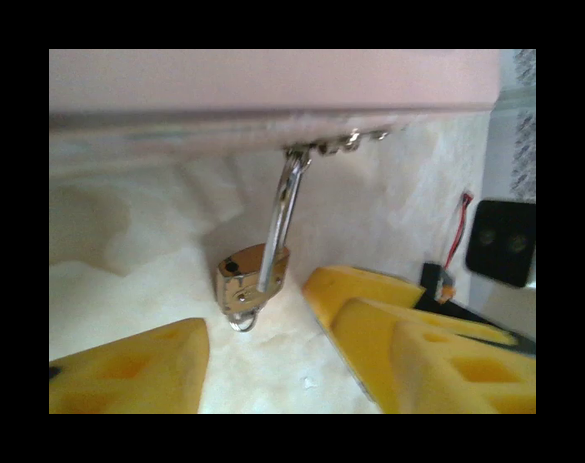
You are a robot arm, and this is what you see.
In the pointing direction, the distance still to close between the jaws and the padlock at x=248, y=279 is 3.4 cm.
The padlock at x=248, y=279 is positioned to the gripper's left.
